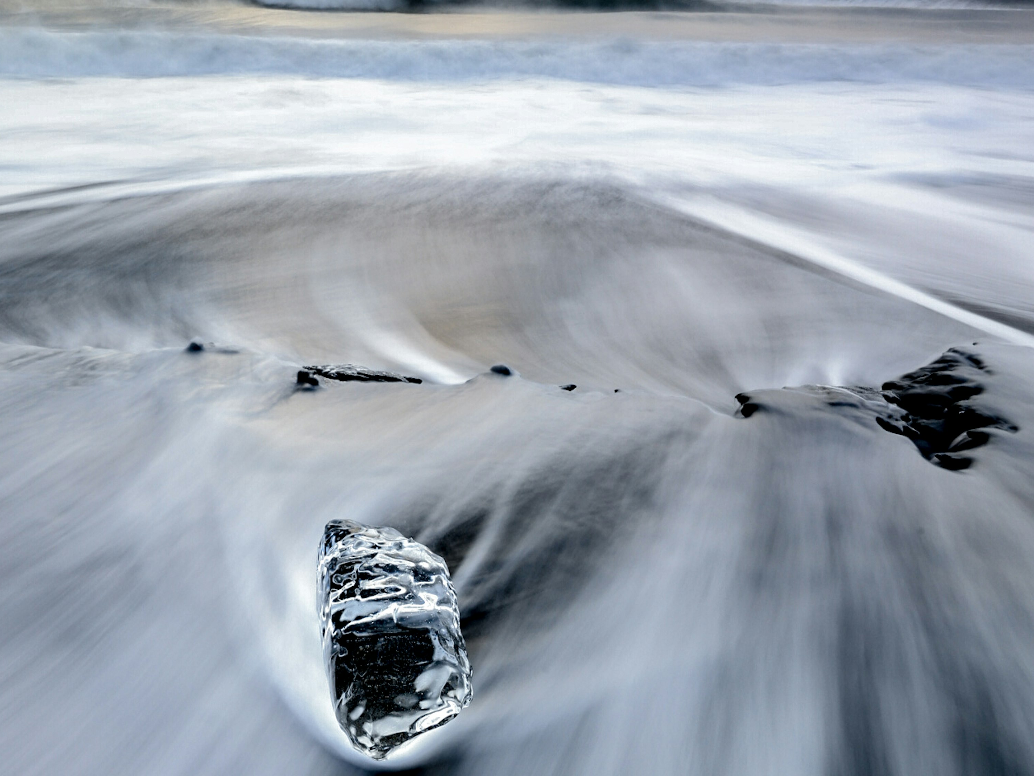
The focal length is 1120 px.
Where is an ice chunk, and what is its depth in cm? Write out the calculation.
Location: (389, 635)
Opposite edges: (367, 526), (409, 738)
Size in pixels = sqrt((409 - 367)^2 + (738 - 526)^2) = 216 px
Real size ≈ 36.7 cm
Distance from the camera = focal length * real size / size in pixels = 1120 * 36.7 / 216 = 190.3 cm
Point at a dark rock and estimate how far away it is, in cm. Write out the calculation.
Location: (943, 409)
Opposite edges: (901, 376), (982, 445)
Size in pixels = sqrt((982 - 901)^2 + (445 - 376)^2) = 106 px
Real size ≈ 27.0 cm
Distance from the camera = focal length * real size / size in pixels = 1120 * 27.0 / 106 = 285.3 cm
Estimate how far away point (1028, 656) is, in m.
2.02
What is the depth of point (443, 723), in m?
1.91
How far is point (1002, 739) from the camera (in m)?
1.87
